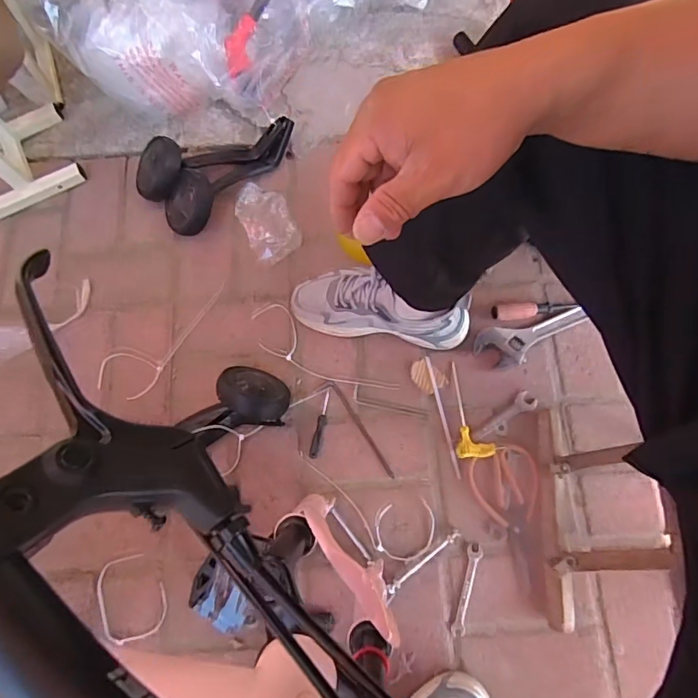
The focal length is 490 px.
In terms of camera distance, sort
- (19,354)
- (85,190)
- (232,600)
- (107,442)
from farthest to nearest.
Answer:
(85,190) → (19,354) → (232,600) → (107,442)

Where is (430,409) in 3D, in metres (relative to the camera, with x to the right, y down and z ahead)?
(0.124, 0.092, 0.749)

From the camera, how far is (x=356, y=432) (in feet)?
2.44

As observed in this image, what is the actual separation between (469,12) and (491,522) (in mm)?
964

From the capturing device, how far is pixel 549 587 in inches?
26.64

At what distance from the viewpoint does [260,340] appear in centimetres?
77.6

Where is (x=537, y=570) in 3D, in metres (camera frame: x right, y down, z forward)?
(0.258, 0.304, 0.689)

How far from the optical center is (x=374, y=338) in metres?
0.78

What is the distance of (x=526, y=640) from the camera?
2.210 ft

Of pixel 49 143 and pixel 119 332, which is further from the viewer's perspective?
pixel 49 143

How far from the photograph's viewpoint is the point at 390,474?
2.393 ft

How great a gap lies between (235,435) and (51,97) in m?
0.69

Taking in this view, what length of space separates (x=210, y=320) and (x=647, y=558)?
675mm

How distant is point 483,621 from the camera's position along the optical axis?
682 mm

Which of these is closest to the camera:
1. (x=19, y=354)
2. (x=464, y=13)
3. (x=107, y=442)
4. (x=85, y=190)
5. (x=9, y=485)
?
(x=9, y=485)

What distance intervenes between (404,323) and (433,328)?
0.05m

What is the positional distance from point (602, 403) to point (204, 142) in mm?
807

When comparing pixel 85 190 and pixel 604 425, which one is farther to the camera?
pixel 85 190

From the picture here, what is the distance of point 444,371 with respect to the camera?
0.78 m

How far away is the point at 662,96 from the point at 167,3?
723mm

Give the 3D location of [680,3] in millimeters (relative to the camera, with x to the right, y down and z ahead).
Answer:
(186, -195, 277)

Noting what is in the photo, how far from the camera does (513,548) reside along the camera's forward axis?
70.1cm

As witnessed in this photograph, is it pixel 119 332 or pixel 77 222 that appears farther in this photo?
pixel 77 222
